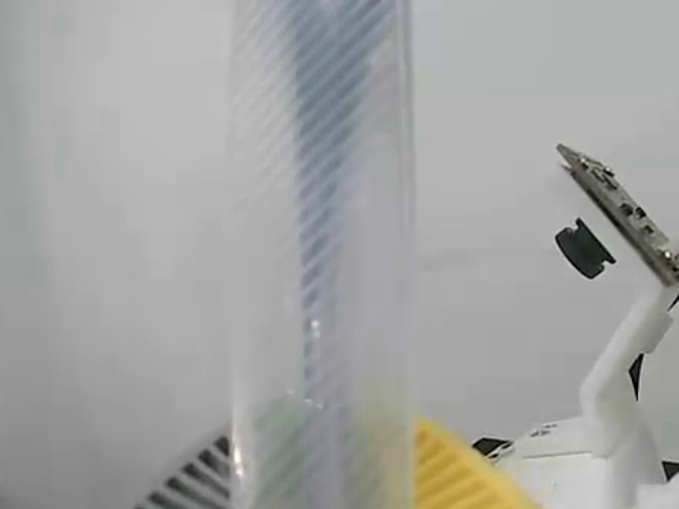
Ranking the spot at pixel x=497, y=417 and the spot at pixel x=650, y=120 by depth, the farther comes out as the spot at pixel x=497, y=417.
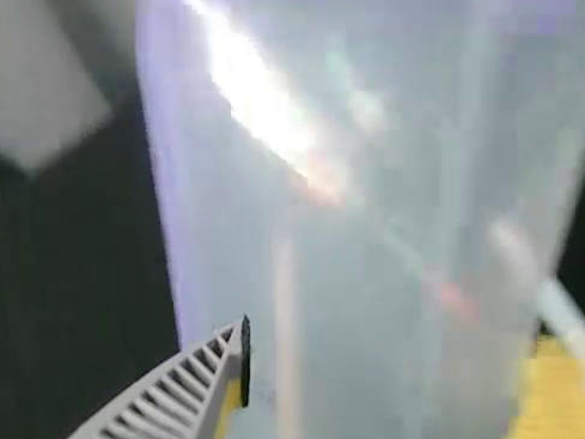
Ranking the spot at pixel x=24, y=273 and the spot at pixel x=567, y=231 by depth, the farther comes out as the spot at pixel x=24, y=273.
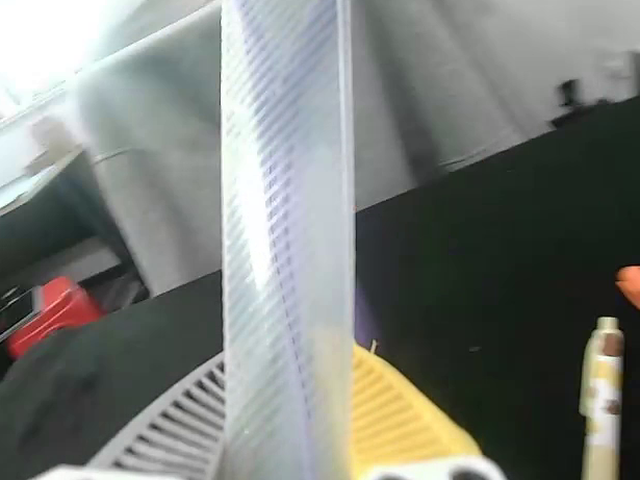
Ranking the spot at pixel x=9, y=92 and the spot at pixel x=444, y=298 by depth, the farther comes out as the spot at pixel x=9, y=92.
